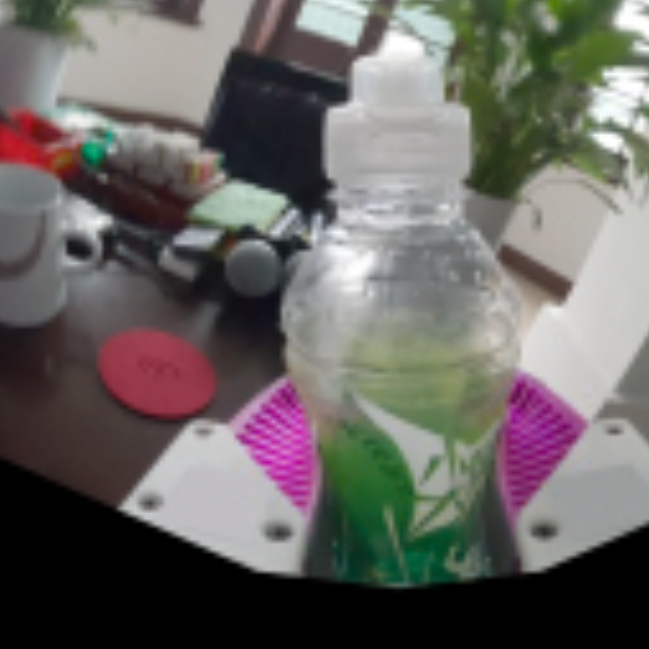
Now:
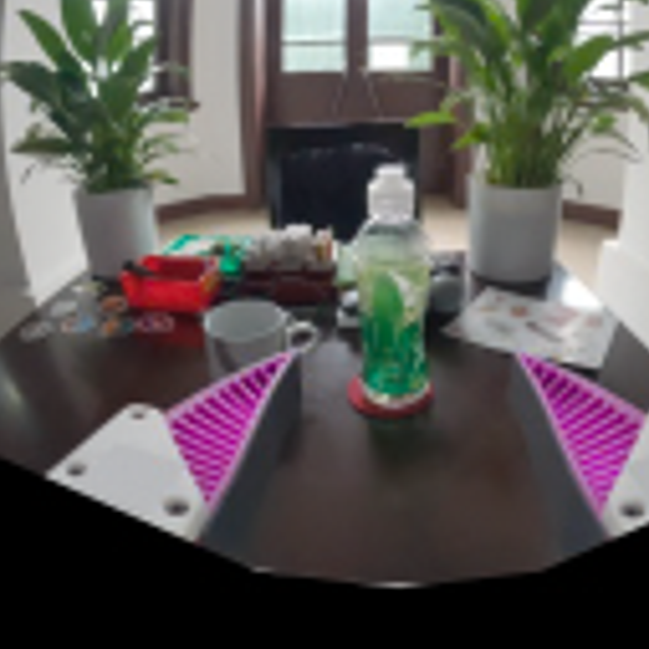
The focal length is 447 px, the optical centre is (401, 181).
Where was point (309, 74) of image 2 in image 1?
[320, 37]
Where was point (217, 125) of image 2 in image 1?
[210, 51]
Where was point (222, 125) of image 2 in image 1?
[215, 53]
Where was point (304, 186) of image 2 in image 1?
[241, 117]
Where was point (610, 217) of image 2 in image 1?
[561, 285]
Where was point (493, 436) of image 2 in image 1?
hidden
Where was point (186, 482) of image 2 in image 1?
on the gripper
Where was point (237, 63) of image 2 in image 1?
out of view
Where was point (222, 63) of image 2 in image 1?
out of view
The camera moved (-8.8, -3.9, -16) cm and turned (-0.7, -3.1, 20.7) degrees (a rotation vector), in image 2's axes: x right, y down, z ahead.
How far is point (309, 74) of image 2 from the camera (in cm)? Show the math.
Match in image 1: (320, 37)
Lens distortion: too large to triangulate
Depth by eye ≈ 377.1 cm
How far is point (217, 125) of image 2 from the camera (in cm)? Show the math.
Match in image 1: (210, 51)
Lens distortion: too large to triangulate
Depth by eye ≈ 344.6 cm
